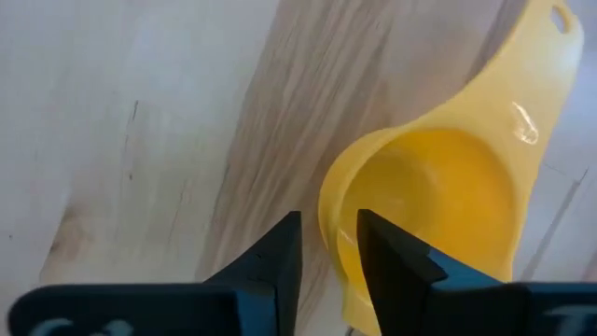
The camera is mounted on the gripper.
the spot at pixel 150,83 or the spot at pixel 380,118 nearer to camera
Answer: The spot at pixel 150,83
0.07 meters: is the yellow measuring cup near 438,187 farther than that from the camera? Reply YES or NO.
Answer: YES
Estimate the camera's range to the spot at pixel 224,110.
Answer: Approx. 0.145 meters
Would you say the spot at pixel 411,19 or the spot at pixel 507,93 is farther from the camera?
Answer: The spot at pixel 411,19
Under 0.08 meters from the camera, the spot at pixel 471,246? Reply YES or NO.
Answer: NO
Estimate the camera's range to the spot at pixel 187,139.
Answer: Approx. 0.143 meters
